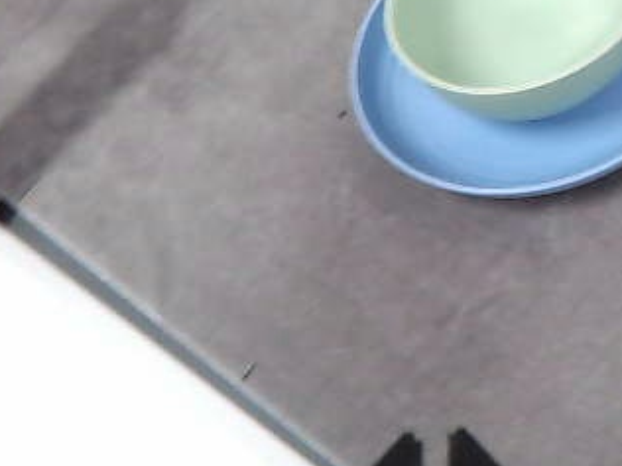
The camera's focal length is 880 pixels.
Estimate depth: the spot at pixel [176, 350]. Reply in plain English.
Estimated at 481mm.

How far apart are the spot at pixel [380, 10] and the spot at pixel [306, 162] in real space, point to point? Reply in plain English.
Close to 97mm.

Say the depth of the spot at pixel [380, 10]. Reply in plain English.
About 508mm from the camera.

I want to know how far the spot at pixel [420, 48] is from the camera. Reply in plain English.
It's roughly 448mm from the lens.

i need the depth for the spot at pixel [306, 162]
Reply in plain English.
Around 503mm.

